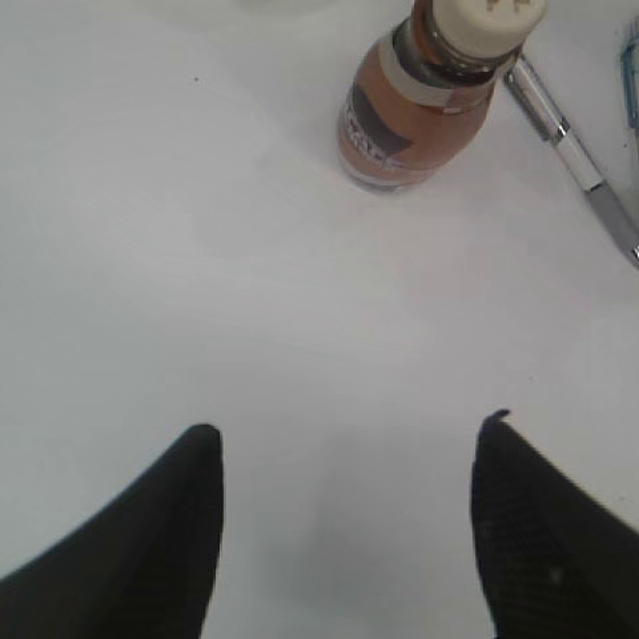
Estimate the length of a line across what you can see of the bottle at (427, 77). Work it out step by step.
Real size ≈ 5.0 cm
Endpoints: (373, 47), (486, 110)
Apparent size = √((486 - 373)² + (110 - 47)²) = 129 px
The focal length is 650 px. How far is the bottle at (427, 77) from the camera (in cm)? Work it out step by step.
Distance from the camera = focal length · real size / apparent size = 650 · 5.0 / 129 = 25.2 cm
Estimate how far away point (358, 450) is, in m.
0.346
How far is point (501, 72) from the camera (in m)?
0.221
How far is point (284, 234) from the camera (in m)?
0.344
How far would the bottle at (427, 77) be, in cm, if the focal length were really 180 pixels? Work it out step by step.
Distance from the camera = focal length · real size / apparent size = 180 · 5.0 / 129 = 7.0 cm
